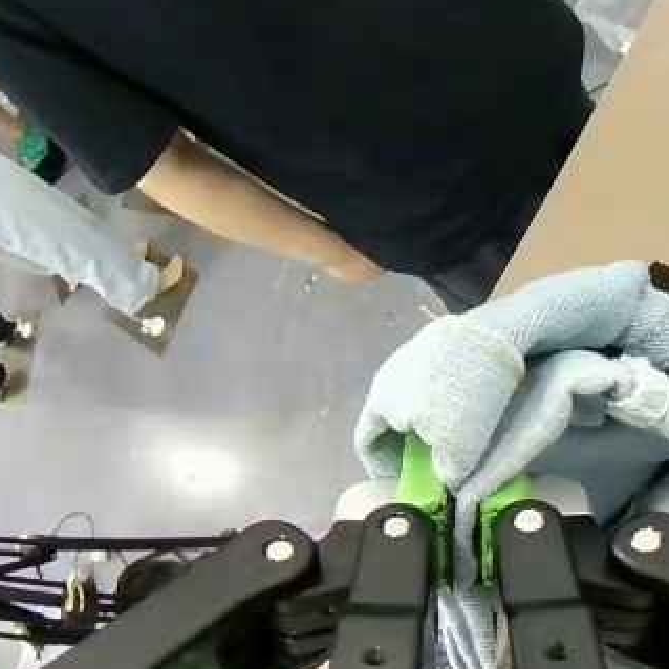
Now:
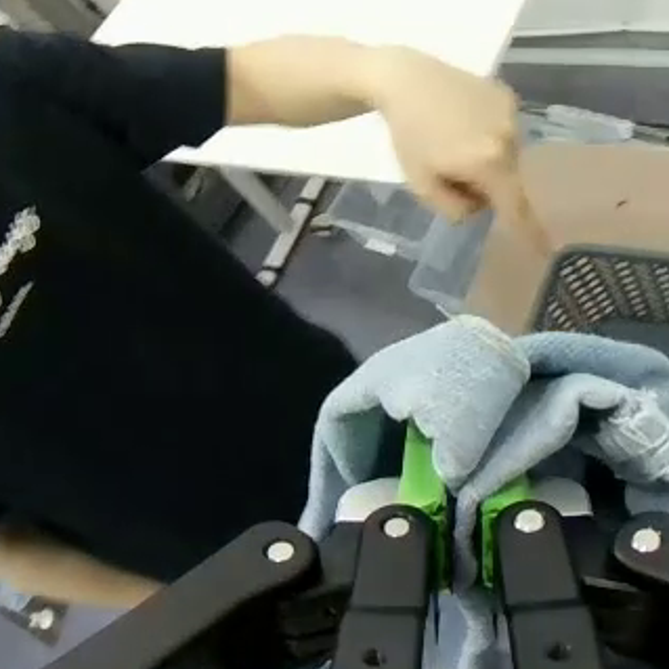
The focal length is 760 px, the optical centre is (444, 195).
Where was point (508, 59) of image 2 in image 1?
out of view
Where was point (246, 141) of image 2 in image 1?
out of view
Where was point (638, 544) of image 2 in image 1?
on the gripper
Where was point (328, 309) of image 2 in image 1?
hidden
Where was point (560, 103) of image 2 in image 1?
out of view
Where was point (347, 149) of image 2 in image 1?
out of view
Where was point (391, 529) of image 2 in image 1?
on the gripper
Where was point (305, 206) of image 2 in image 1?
out of view
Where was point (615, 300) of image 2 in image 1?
out of view
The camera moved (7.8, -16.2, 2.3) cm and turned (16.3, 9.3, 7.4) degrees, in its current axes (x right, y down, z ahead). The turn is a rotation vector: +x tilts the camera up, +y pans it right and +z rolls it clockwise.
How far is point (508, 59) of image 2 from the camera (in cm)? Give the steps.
In image 1: out of view, so can't triangulate
Estimated depth ≈ 232.0 cm
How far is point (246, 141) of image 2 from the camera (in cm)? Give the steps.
In image 1: out of view, so can't triangulate
Estimated depth ≈ 116.4 cm
